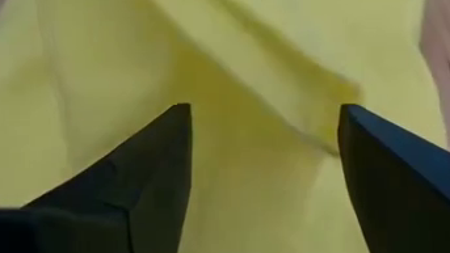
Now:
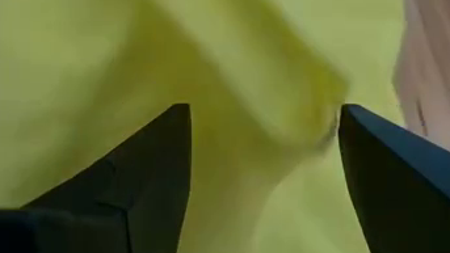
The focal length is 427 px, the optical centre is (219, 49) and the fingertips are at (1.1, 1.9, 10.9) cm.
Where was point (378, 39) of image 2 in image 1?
[400, 13]
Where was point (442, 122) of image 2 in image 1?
out of view
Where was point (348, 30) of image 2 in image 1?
[369, 5]
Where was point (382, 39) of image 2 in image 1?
[404, 12]
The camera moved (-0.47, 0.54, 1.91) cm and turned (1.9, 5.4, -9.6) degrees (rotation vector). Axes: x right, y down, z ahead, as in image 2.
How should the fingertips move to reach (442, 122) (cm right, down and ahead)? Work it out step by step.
Match in image 1: out of view, so can't triangulate
Depth by eye ~ 22.6 cm
Right of the camera = (x - centre x) * depth / focal length = (442 - 219) * 22.6 / 427 = 11.8 cm
Down from the camera = (y - centre y) * depth / focal length = (122 - 49) * 22.6 / 427 = 3.9 cm
Offset = (right, down, depth) - fingertips = (11.8, 3.9, 22.6) - (1.1, 1.9, 10.9) = (10.7, 2.0, 11.7) cm
Between the fingers? no
